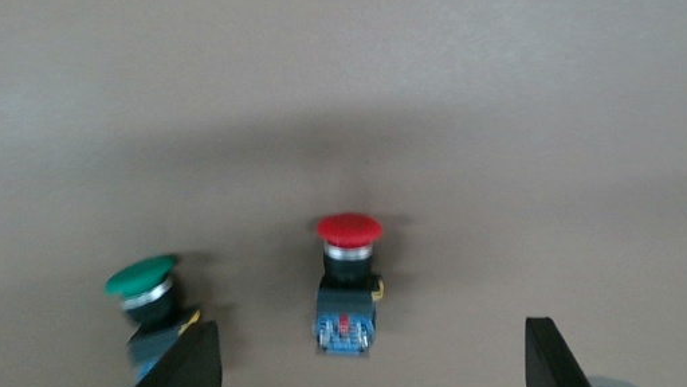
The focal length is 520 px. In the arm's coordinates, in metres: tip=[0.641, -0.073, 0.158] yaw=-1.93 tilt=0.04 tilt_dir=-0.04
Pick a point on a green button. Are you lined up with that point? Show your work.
Green button: pixel (137, 278)
Where the gripper would land: (390, 213)
Error right in the picture: about -0.148 m
Error up in the picture: about -0.030 m
Picture right, in the arm's axes = (cos(yaw), sin(yaw)) = (cos(-1.93), sin(-1.93)) = (-0.352, -0.936)
Picture up, in the arm's axes = (-sin(yaw), cos(yaw)) = (0.936, -0.352)
Move = error right * picture right + error up * picture up = -0.148 * (-0.352, -0.936) + (-0.030) * (0.936, -0.352) = (0.024, 0.149) m
Target = tip + move = (0.641, -0.073) + (0.024, 0.149) = (0.665, 0.076) m
Length of the move = sqrt(0.024^2 + 0.149^2) = 0.151 m
Lined up (within 0.02 m)? 0.151 >= 0.02, so no
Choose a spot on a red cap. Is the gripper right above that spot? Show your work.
Red cap: pixel (345, 230)
Where the gripper would land: (390, 213)
Error right in the picture: about -0.026 m
Error up in the picture: about -0.004 m
Picture right, in the arm's axes = (cos(yaw), sin(yaw)) = (cos(-1.93), sin(-1.93)) = (-0.352, -0.936)
Picture up, in the arm's axes = (-sin(yaw), cos(yaw)) = (0.936, -0.352)
Move = error right * picture right + error up * picture up = -0.026 * (-0.352, -0.936) + (-0.004) * (0.936, -0.352) = (0.005, 0.026) m
Target = tip + move = (0.641, -0.073) + (0.005, 0.026) = (0.646, -0.047) m
Length of the move = sqrt(0.005^2 + 0.026^2) = 0.026 m
Lined up (within 0.02 m)? 0.026 >= 0.02, so no
